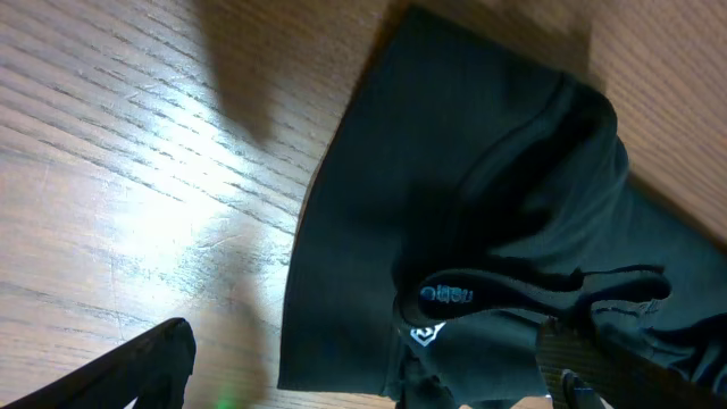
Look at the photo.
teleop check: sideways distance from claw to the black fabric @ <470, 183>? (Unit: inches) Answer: 1.8 in right
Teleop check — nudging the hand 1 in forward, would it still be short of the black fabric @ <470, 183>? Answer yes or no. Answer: Yes
